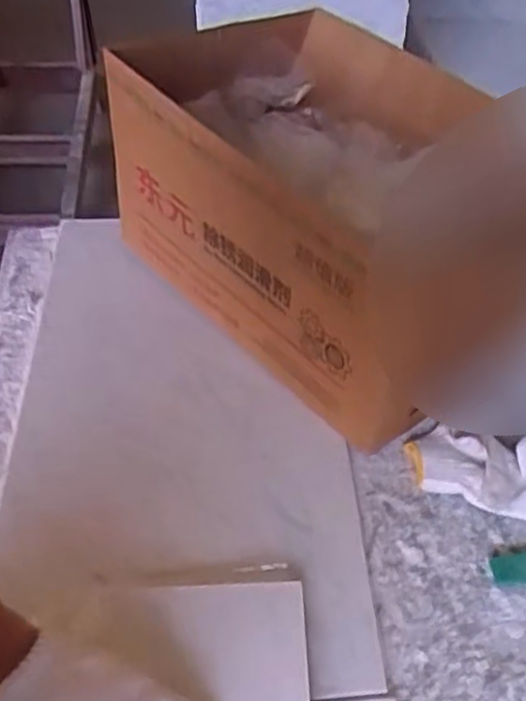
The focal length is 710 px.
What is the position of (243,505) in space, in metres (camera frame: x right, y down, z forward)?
(-0.017, 0.135, 0.607)

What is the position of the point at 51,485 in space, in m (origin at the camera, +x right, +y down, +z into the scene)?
(-0.184, 0.120, 0.632)

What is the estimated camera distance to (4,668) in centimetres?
40.4

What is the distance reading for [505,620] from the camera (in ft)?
1.764

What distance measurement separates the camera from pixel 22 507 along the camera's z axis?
2.029 feet

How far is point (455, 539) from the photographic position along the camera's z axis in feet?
1.925

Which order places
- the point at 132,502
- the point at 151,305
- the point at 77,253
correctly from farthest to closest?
the point at 77,253 → the point at 151,305 → the point at 132,502

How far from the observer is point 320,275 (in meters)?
0.570

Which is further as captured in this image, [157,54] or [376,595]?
[157,54]

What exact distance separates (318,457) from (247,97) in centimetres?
37.9

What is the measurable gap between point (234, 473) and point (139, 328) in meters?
0.208

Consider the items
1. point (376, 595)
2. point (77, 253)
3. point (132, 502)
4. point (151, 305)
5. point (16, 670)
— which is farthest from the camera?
point (77, 253)

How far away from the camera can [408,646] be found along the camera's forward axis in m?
0.520

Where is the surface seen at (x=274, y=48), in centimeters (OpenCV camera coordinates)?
(1.5, -33.5, 82.8)

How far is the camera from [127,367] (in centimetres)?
72.5

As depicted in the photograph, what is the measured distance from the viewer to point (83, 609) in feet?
1.687

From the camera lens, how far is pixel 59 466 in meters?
0.647

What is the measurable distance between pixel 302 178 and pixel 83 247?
325 mm

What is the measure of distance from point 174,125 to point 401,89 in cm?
29.7

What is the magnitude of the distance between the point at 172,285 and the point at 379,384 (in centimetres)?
29.7

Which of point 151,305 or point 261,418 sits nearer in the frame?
point 261,418

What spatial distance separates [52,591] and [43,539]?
63 millimetres

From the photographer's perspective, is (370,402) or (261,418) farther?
(261,418)
